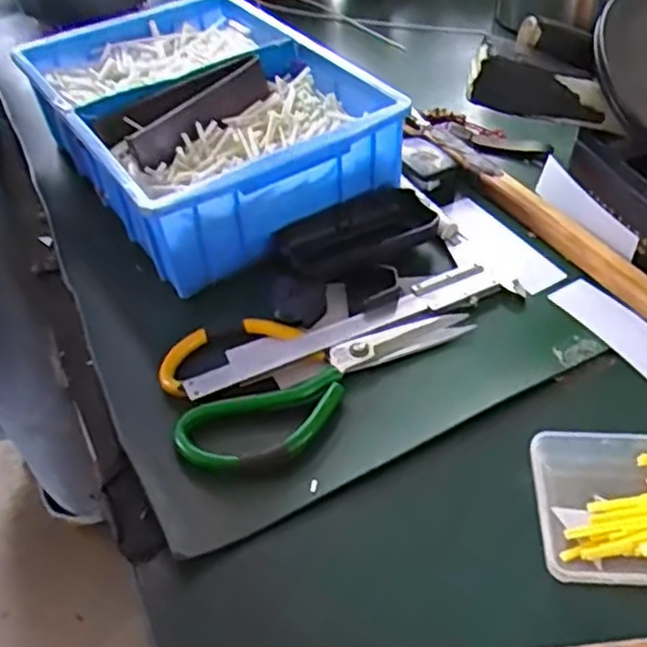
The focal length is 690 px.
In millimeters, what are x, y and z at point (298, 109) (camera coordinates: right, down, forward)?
(-20, -167, 540)

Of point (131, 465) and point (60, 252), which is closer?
point (131, 465)

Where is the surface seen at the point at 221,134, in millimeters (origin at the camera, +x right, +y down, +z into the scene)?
(-76, -141, 515)

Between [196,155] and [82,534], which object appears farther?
[82,534]

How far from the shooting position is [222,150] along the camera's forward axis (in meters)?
0.508

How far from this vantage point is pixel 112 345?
1.512 feet

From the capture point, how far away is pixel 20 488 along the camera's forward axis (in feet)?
4.034

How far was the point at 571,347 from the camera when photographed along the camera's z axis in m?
0.424

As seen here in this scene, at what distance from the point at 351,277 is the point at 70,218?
0.251 metres

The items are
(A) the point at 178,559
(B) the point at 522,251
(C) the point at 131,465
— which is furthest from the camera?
(B) the point at 522,251

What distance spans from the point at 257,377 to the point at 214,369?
0.094 ft

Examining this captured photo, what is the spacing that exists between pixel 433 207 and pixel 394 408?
0.170 metres

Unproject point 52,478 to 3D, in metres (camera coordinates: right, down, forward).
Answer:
(-0.406, 0.233, 1.047)

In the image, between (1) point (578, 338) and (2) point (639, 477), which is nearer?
(2) point (639, 477)

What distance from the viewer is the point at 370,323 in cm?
44.2

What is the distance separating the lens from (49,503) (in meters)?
1.022

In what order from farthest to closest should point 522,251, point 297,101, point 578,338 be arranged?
point 297,101
point 522,251
point 578,338

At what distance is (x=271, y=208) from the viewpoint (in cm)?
47.4

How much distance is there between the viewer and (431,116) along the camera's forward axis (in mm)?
607

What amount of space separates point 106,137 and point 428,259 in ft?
0.823

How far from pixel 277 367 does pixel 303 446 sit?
0.060 meters

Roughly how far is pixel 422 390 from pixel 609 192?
195mm

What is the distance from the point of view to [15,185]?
606 mm
